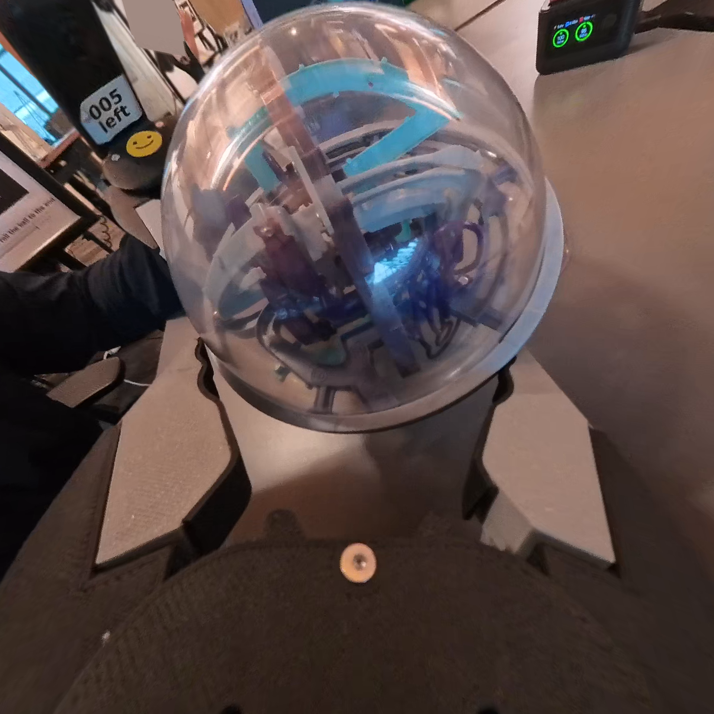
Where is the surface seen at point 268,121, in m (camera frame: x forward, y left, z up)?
(0.084, 0.025, 0.066)

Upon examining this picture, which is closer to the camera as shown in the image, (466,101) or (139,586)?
(139,586)

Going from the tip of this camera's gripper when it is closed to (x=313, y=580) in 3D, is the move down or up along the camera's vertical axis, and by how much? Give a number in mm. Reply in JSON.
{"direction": "down", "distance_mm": 49}

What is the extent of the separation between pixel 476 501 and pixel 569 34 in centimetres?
42.8

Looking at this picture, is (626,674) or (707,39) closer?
(626,674)

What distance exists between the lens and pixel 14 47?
0.150 metres

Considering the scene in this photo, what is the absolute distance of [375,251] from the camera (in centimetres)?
8.4

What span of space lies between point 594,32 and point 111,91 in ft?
1.307

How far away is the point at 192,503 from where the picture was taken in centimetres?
6.2

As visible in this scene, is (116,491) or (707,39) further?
(707,39)

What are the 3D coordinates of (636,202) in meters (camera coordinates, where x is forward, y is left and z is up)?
(0.195, -0.182, 0.101)

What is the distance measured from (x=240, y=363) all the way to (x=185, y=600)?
0.068 meters

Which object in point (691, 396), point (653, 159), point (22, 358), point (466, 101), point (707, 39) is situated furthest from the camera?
point (22, 358)

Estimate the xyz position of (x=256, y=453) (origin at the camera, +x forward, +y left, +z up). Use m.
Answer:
(0.215, 0.072, -0.069)

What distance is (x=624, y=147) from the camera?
22.2 centimetres

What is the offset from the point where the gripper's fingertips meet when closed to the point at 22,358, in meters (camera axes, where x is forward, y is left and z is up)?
(0.209, 0.403, -0.016)

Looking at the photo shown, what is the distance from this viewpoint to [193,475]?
6.8 cm

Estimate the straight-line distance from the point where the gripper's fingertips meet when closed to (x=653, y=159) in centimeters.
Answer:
24.4

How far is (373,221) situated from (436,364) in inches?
1.81

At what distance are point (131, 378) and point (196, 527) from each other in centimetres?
222.4

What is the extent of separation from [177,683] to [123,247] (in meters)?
0.416

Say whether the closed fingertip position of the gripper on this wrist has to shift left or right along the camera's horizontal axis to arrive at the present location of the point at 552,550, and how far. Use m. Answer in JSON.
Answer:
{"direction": "right", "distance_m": 0.037}

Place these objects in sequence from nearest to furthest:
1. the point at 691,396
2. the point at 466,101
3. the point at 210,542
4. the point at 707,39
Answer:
the point at 210,542 → the point at 466,101 → the point at 691,396 → the point at 707,39

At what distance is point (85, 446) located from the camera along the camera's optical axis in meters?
0.377

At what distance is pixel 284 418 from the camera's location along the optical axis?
4.15 inches

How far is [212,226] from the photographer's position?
9.3 cm

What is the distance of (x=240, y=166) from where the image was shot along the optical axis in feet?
0.287
